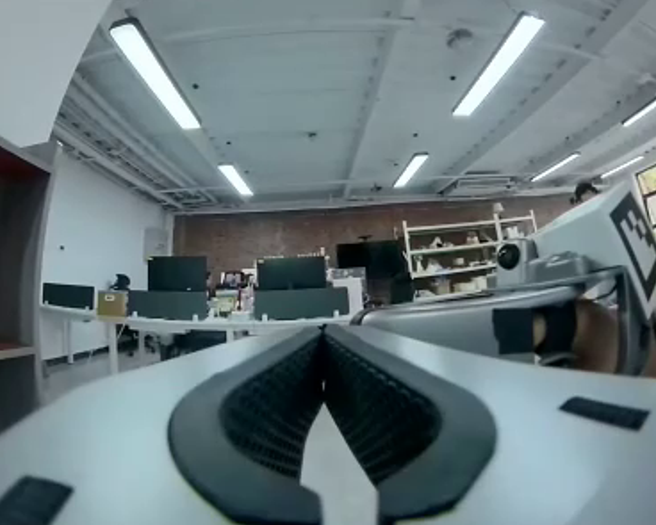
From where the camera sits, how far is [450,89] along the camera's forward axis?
93.65 inches

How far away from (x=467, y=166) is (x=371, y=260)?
2364 mm

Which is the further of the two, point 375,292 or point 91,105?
point 375,292

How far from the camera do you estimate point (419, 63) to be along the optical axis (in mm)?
1995

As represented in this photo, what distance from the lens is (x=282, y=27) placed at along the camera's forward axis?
153.3 cm

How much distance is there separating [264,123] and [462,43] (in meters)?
2.308

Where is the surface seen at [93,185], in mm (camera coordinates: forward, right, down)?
(3060, -3441, -961)

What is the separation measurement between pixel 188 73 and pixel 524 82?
11.868 ft

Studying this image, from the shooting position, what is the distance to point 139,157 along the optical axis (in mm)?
3305

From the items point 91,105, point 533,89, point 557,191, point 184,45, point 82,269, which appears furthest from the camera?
point 557,191

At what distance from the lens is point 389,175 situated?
4429mm

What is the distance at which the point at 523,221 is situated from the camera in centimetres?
486.8

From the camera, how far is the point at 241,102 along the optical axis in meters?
2.457

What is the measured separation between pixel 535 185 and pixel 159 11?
6.633 m

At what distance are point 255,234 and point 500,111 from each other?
4.293m

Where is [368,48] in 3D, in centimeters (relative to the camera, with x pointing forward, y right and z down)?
(183.5, 36.3, -182.2)

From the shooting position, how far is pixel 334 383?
4.31 inches

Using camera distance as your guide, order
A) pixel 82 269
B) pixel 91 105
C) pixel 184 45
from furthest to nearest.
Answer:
pixel 82 269
pixel 91 105
pixel 184 45

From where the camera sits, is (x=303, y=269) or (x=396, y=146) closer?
(x=303, y=269)

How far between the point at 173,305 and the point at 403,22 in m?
3.003

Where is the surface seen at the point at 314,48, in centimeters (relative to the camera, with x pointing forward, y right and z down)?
(181.0, -11.0, -179.3)

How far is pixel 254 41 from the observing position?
1.668m

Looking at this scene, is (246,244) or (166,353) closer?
(166,353)
